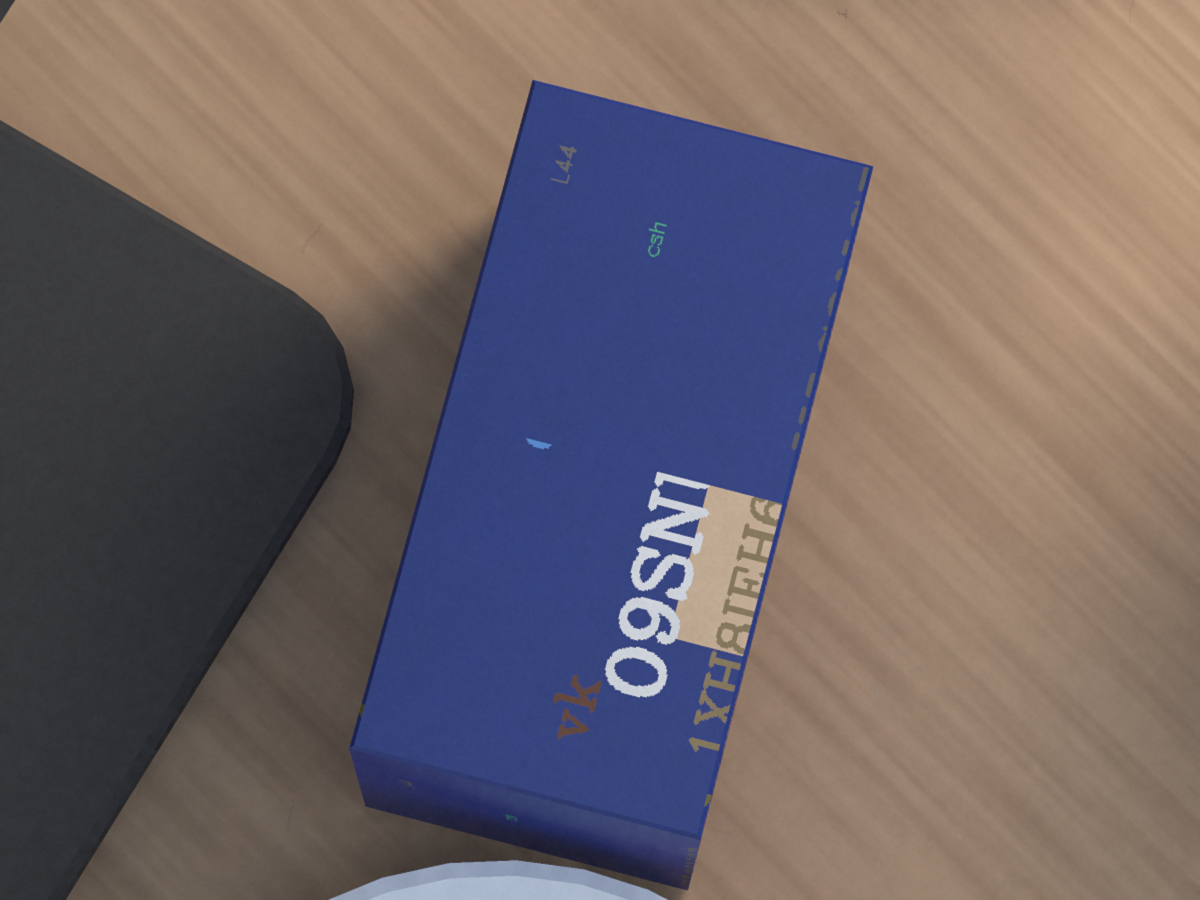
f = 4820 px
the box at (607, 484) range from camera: 90.9 centimeters
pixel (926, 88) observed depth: 101.0 centimeters
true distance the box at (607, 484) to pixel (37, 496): 13.6 centimeters
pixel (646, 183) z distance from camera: 92.1 centimeters
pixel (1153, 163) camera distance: 100.7 centimeters
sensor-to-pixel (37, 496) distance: 98.0 centimeters
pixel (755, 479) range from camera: 90.9 centimeters
